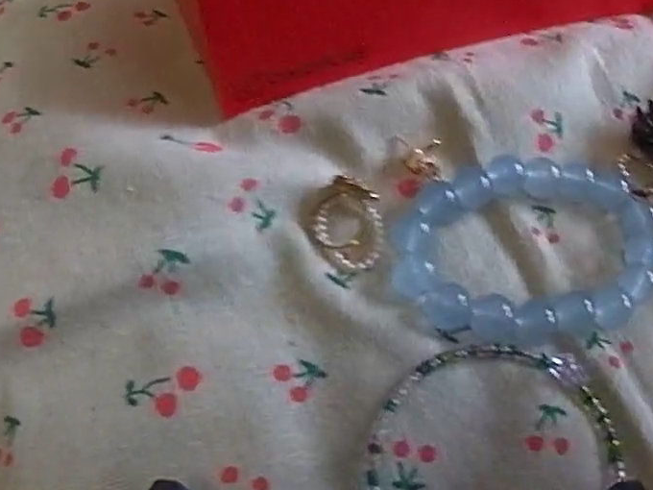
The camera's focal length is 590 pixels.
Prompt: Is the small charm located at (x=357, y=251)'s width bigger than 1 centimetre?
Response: Yes.

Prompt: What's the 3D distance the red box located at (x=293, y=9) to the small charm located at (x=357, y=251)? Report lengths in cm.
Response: Around 7 centimetres, point to point.

